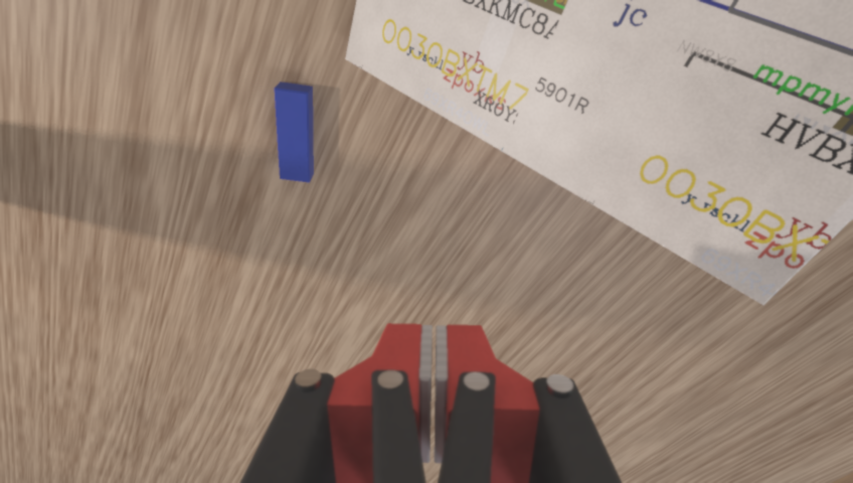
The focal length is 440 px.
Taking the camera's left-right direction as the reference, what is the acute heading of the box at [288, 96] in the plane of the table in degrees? 82°.
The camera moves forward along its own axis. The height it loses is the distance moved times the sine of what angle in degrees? 55°.
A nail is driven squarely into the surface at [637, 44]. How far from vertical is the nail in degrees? 39°.
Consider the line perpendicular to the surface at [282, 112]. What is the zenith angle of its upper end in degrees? 1°.
